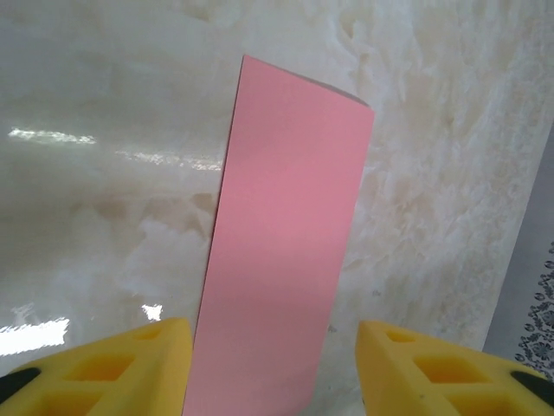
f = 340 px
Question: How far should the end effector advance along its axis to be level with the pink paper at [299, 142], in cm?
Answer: 9.9 cm

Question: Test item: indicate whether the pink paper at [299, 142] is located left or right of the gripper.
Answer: Right

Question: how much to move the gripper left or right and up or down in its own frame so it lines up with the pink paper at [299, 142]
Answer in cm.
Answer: 1.2 cm right, 2.8 cm up

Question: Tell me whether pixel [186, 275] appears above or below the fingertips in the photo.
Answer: Above

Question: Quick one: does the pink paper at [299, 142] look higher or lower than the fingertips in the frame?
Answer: Higher

